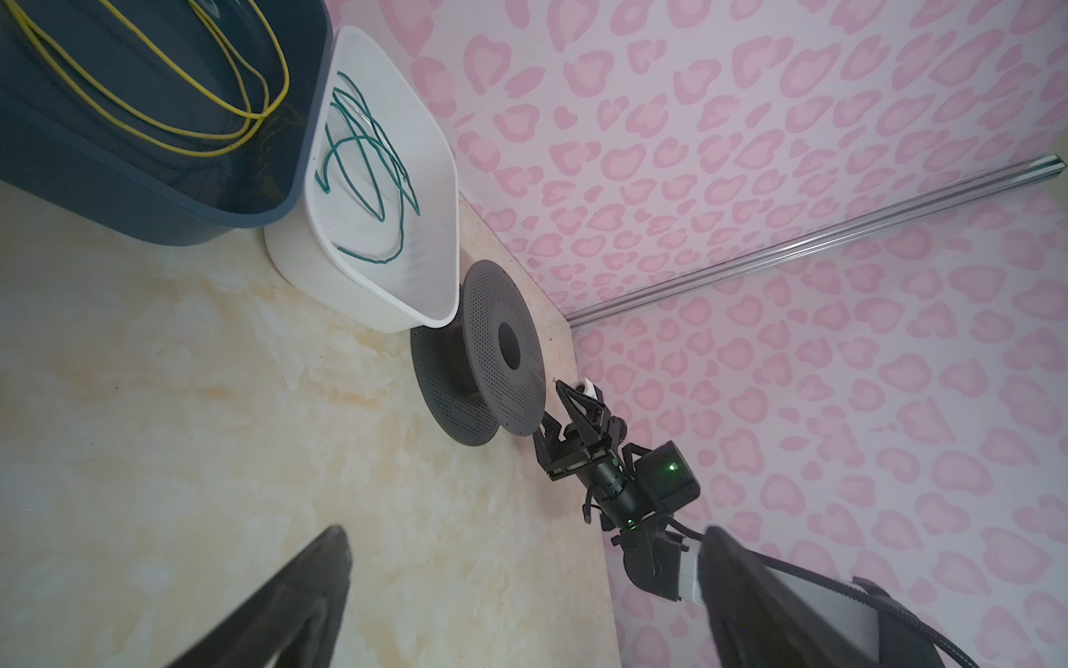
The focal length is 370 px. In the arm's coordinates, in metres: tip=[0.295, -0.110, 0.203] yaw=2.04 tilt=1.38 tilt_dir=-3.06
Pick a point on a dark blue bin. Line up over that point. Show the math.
Dark blue bin: pixel (168, 198)
Going straight down, the gripper lands at: (116, 598)
Offset right in the image ≈ -0.080 m (as if seen from straight overhead; perspective puts the point's pixel right of the landing spot)
Offset up in the image ≈ 0.128 m
Image right, in the arm's axes = (cos(yaw), sin(yaw)) = (cos(2.04), sin(2.04)) = (-0.452, 0.892)
Image up, in the arm's axes = (-sin(yaw), cos(yaw)) = (-0.892, -0.452)
Move = offset right × image right + offset up × image up = -0.080 × (-0.452, 0.892) + 0.128 × (-0.892, -0.452) = (-0.078, -0.129) m
Goal = tip + move = (0.295, -0.110) + (-0.078, -0.129) = (0.217, -0.239) m
Length of the move = √((-0.078)² + (-0.129)²) = 0.151 m
Already lined up (within 0.02 m)? 0.151 ≥ 0.02, so no
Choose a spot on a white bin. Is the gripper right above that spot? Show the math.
White bin: pixel (306, 232)
Going straight down, the gripper lands at: (116, 598)
Offset right in the image ≈ -0.023 m (as if seen from straight overhead; perspective puts the point's pixel right of the landing spot)
Offset up in the image ≈ 0.176 m
Image right, in the arm's axes = (cos(yaw), sin(yaw)) = (cos(2.04), sin(2.04)) = (-0.452, 0.892)
Image up, in the arm's axes = (-sin(yaw), cos(yaw)) = (-0.892, -0.452)
Move = offset right × image right + offset up × image up = -0.023 × (-0.452, 0.892) + 0.176 × (-0.892, -0.452) = (-0.147, -0.100) m
Goal = tip + move = (0.295, -0.110) + (-0.147, -0.100) = (0.148, -0.210) m
Length of the move = √((-0.147)² + (-0.100)²) = 0.178 m
Lined up (within 0.02 m)? 0.178 ≥ 0.02, so no
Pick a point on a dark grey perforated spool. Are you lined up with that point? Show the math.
Dark grey perforated spool: pixel (498, 321)
Going straight down, the gripper lands at: (116, 598)
Offset right in the image ≈ 0.191 m
Offset up in the image ≈ 0.264 m
Image right, in the arm's axes = (cos(yaw), sin(yaw)) = (cos(2.04), sin(2.04)) = (-0.452, 0.892)
Image up, in the arm's axes = (-sin(yaw), cos(yaw)) = (-0.892, -0.452)
Move = offset right × image right + offset up × image up = 0.191 × (-0.452, 0.892) + 0.264 × (-0.892, -0.452) = (-0.322, 0.051) m
Goal = tip + move = (0.295, -0.110) + (-0.322, 0.051) = (-0.027, -0.059) m
Length of the move = √((-0.322)² + 0.051²) = 0.326 m
Lined up (within 0.02 m)? 0.326 ≥ 0.02, so no
